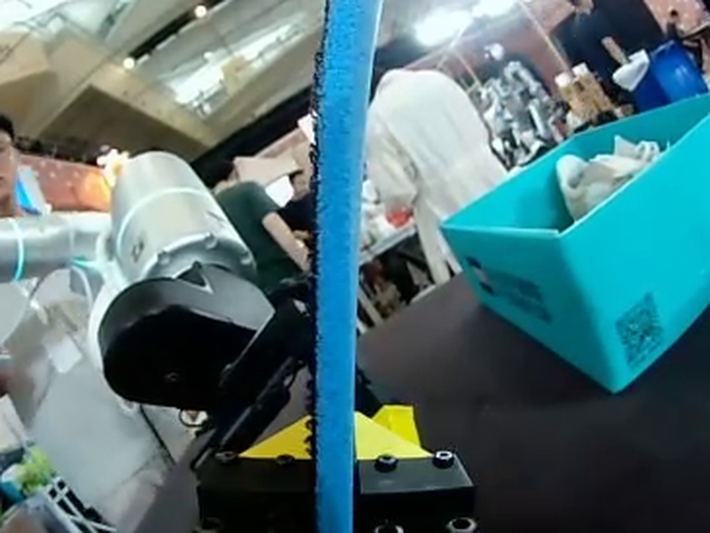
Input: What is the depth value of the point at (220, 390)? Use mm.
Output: 211 millimetres
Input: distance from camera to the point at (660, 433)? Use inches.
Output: 7.8 inches
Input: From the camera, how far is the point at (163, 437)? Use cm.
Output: 80.3 centimetres
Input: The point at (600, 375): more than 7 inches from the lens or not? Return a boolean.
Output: True
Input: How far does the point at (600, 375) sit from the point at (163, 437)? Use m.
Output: 0.875 metres
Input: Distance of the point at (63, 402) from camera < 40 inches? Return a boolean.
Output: True
